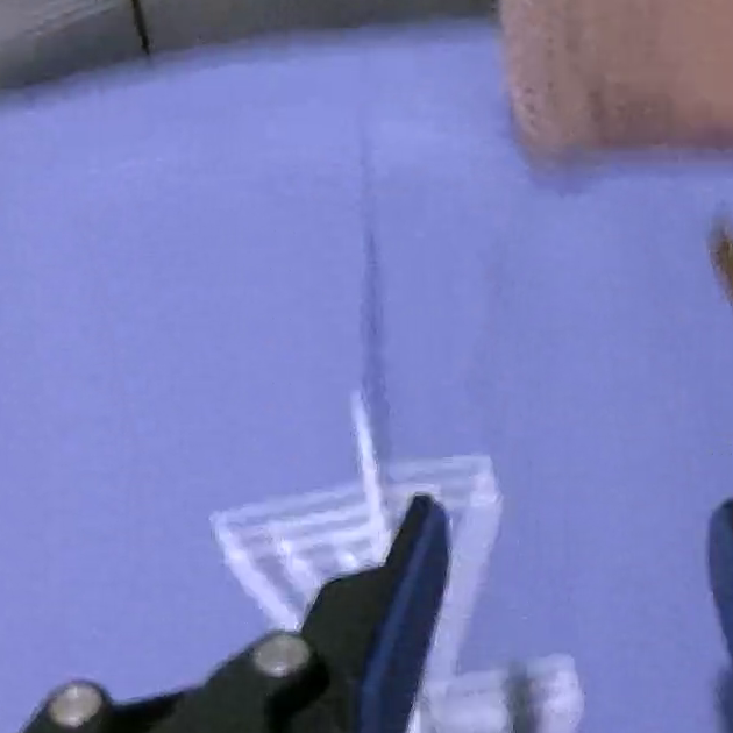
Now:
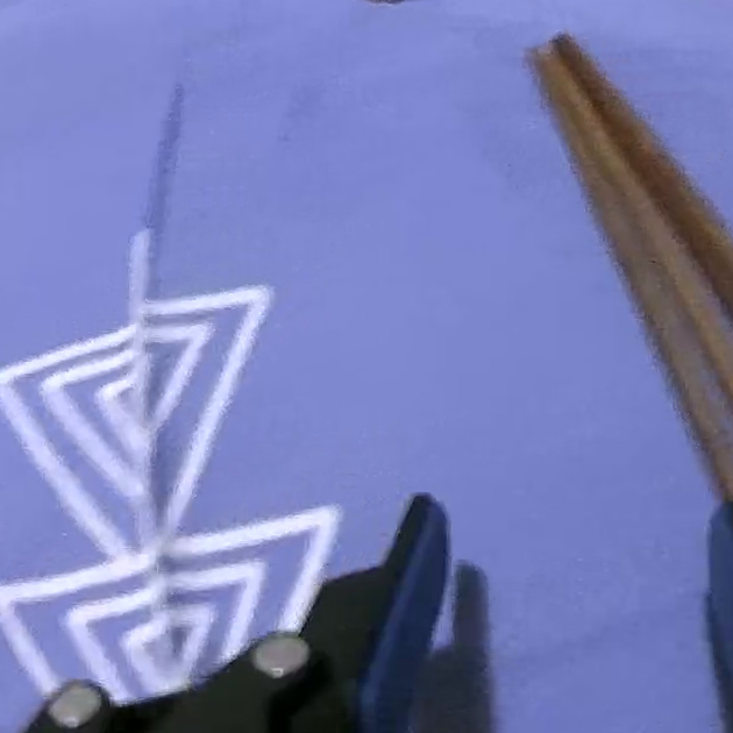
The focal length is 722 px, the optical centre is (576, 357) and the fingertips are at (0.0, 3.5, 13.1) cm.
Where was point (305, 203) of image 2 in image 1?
[515, 379]
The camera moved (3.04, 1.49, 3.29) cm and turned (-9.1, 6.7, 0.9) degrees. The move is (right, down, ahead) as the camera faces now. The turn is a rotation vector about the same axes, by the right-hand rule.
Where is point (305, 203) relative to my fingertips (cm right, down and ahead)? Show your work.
Match in image 1: (515, 379)
Lens distortion: too large to triangulate
Depth by eye ≈ 19.2 cm
Right of the camera ≈ -7.7 cm
Down from the camera ≈ -4.4 cm
Offset = (right, down, depth) - fingertips = (-7.7, -4.4, 19.2) - (0.0, 3.5, 13.1) = (-7.7, -7.9, 6.1) cm
Between the fingers? no
